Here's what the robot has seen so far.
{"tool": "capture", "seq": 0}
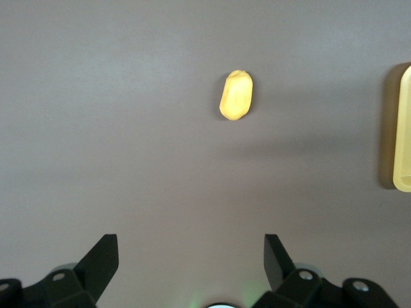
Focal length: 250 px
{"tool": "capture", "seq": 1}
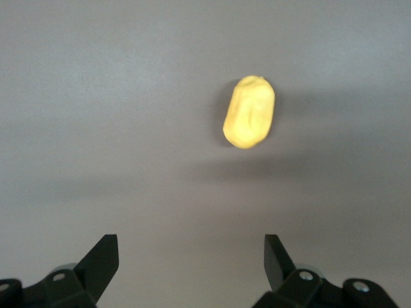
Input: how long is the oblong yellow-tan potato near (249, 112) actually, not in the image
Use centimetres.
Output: That's around 9.2 centimetres.
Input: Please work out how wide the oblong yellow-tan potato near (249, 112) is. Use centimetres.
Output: I'd estimate 5.6 centimetres.
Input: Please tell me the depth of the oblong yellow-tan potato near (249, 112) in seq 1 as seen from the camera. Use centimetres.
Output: The oblong yellow-tan potato near (249, 112) in seq 1 sits about 30.4 centimetres away.
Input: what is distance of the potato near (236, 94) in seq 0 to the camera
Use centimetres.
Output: The camera is 43.2 centimetres from the potato near (236, 94) in seq 0.
